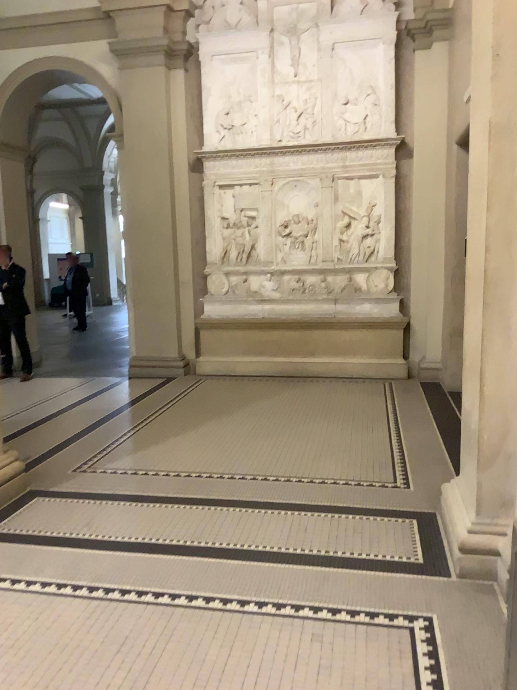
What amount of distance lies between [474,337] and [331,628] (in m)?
1.52

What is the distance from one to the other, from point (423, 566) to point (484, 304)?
4.32ft

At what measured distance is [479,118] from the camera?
2.55 metres

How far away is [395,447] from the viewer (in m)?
4.51

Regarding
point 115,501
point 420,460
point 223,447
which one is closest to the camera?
point 115,501

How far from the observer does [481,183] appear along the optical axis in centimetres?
262

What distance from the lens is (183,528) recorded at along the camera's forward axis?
10.8 feet

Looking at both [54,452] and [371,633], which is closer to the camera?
[371,633]

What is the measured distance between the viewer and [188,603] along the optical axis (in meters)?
2.55

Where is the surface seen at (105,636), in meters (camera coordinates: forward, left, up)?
(2.34, 0.63, -1.20)

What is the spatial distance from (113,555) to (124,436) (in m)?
1.94

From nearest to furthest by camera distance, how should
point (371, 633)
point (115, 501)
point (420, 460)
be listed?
point (371, 633), point (115, 501), point (420, 460)

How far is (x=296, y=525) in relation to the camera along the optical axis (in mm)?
3277

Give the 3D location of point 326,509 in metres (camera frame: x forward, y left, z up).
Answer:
(3.48, -0.40, -1.01)

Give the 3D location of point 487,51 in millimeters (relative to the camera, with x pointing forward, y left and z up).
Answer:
(2477, -986, 1262)

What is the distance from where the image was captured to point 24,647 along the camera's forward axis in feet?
7.52

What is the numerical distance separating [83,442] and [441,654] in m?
3.34

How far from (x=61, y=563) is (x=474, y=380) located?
228 centimetres

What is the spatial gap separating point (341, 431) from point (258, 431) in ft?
2.34

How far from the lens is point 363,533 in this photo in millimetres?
3166

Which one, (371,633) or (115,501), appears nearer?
(371,633)

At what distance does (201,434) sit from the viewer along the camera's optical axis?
16.0 ft
